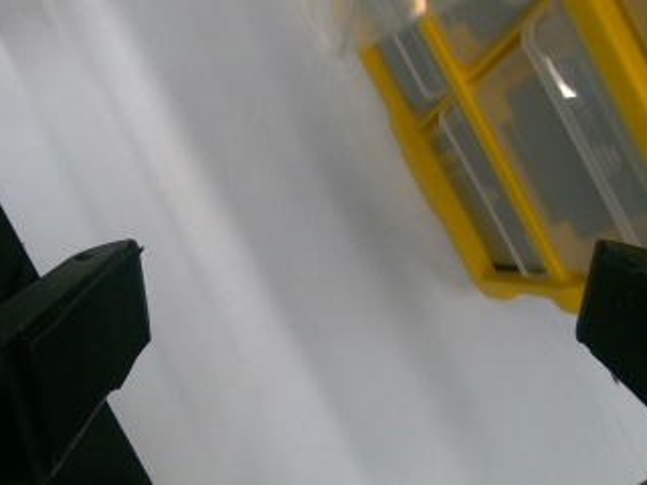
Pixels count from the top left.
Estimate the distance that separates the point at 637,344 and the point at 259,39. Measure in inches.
~13.4 inches
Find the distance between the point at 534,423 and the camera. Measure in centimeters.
~35.6 centimeters
